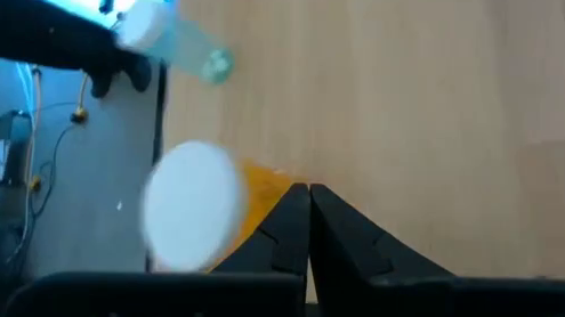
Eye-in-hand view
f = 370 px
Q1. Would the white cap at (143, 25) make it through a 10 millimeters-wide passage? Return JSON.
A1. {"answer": false}

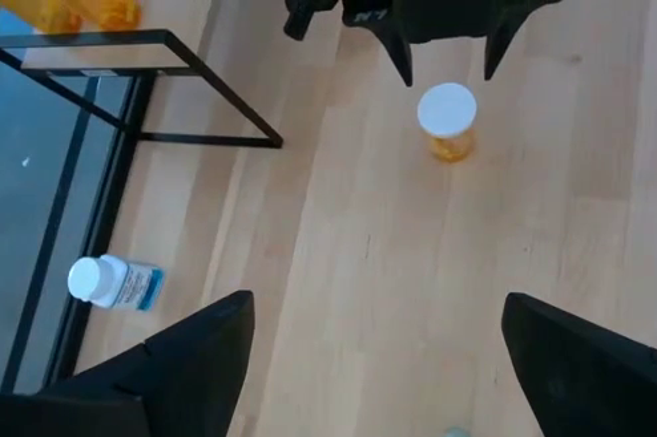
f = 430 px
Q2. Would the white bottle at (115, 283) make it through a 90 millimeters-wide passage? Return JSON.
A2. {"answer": true}

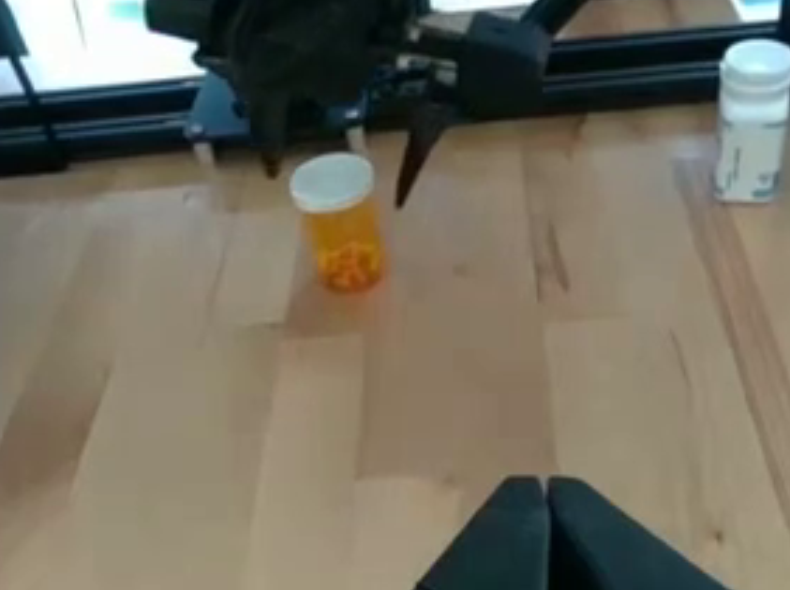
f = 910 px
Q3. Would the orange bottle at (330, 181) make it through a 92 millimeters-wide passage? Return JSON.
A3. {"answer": true}

